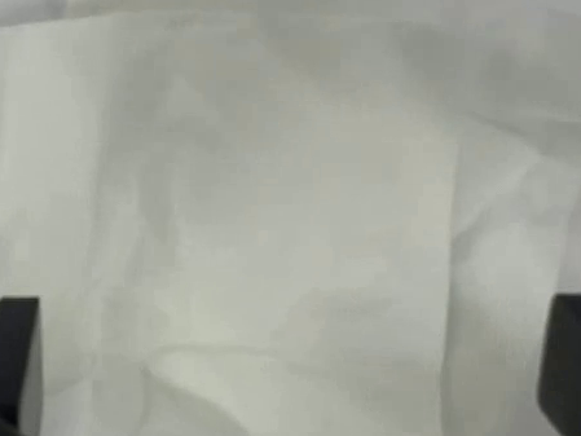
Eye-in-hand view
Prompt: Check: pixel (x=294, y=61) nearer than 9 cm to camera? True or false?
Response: False.

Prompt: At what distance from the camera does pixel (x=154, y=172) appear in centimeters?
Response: 21.3

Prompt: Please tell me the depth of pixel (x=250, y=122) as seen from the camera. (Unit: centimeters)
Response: 21.6

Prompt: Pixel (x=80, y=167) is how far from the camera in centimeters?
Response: 21.0

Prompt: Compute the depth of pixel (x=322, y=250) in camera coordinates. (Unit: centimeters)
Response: 22.3

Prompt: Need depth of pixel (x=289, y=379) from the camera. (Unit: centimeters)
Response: 22.5

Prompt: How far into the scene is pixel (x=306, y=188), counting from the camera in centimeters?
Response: 22.0

